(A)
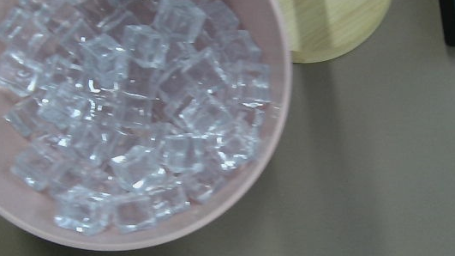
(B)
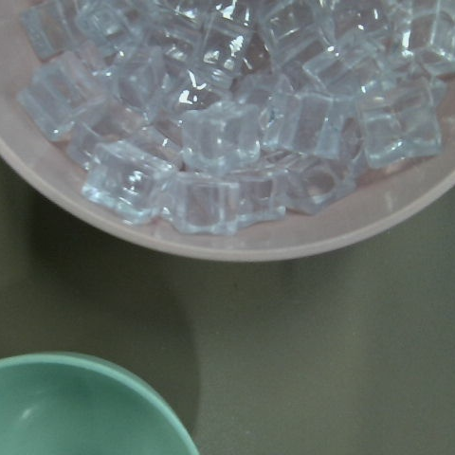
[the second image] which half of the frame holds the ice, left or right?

left

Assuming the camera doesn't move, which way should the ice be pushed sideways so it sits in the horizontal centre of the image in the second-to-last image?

right

